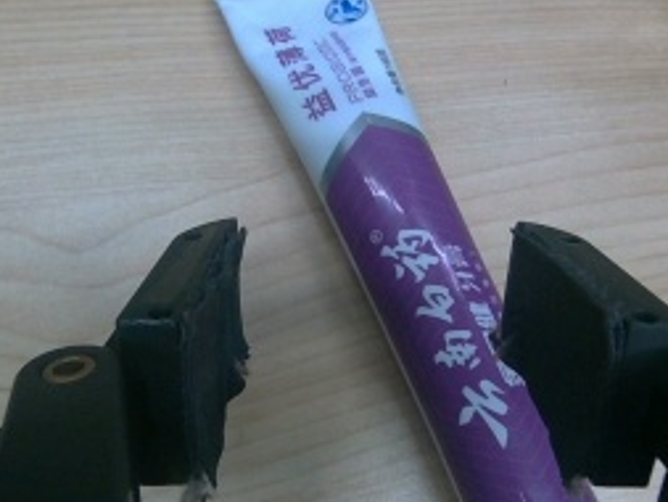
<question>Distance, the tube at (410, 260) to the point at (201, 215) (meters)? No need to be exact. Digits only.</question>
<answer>0.06</answer>
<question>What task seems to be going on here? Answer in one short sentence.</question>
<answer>The gripper seems to be getting ready to pick up the item lying between its jaws.</answer>
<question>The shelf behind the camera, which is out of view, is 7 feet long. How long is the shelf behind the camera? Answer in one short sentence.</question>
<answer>The shelf behind the camera is 7 feet long.</answer>
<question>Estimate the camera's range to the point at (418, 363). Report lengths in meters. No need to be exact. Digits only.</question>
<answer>0.14</answer>
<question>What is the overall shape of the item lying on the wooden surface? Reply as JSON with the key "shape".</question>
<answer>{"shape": "long tube"}</answer>
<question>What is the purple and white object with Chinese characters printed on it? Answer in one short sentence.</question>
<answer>It is a tube of toothpaste.</answer>
